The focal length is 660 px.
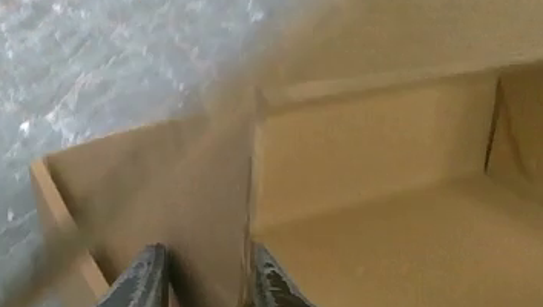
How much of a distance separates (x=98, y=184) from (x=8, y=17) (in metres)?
0.157

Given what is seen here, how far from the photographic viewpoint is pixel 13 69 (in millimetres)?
324

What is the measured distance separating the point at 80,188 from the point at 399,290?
14.8 centimetres

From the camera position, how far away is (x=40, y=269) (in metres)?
0.278

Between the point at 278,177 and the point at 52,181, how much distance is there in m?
0.110

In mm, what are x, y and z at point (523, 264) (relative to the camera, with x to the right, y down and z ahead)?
(116, 52, 317)

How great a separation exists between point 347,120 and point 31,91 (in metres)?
0.155

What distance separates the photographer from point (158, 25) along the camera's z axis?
37.1 cm

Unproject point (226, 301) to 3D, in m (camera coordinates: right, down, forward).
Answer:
(-0.009, 0.028, 0.123)

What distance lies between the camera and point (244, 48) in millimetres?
384

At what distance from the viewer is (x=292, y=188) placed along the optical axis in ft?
1.016

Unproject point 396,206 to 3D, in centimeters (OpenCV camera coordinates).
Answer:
(6.2, 2.7, 33.9)

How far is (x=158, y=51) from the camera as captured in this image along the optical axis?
0.362 metres

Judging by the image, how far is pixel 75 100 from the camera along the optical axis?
0.328 m

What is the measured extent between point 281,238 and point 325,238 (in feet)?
0.070

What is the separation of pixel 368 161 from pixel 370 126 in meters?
0.018

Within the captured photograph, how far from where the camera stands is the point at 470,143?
1.186 feet

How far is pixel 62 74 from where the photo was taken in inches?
13.10
